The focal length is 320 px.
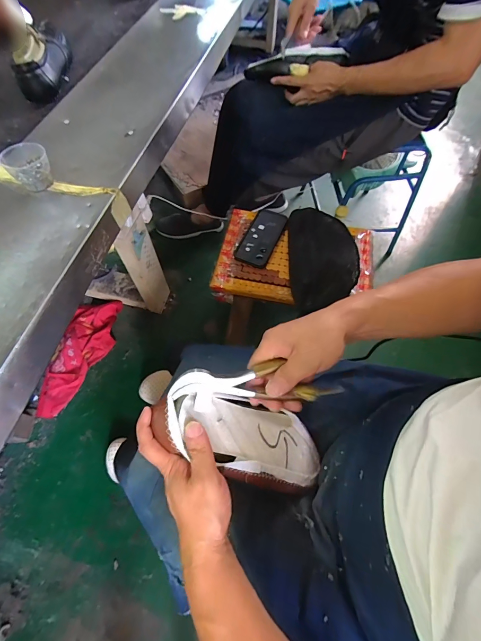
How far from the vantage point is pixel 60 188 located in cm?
49.1

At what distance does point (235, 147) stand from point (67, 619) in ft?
4.282

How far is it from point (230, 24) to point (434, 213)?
46.29 inches

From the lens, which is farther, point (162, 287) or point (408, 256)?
point (408, 256)

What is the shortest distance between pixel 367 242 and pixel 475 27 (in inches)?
17.34

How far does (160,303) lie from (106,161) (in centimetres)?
63.2

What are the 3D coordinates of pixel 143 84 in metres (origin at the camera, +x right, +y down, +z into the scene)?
(-0.210, -0.519, 0.658)

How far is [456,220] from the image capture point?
58.59 inches

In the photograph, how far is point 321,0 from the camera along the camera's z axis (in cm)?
118.5

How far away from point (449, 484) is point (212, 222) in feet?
3.994

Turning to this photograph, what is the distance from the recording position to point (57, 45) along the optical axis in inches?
26.73

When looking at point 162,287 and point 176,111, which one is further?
point 162,287

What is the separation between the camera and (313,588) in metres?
0.380

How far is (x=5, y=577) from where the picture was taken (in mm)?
867

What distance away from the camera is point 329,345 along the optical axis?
1.113ft

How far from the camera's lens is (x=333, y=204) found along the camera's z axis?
1.489m

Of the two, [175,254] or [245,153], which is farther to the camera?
[175,254]

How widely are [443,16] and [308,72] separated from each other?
1.004 feet

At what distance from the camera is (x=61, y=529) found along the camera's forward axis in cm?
90.9

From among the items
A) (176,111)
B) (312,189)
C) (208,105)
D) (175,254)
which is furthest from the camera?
(208,105)

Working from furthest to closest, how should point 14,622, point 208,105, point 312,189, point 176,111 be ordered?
point 208,105 > point 312,189 > point 14,622 > point 176,111

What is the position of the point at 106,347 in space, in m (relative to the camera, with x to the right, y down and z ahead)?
(-0.467, 0.088, 1.125)

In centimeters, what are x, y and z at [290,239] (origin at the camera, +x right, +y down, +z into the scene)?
(12.2, -20.1, 75.8)
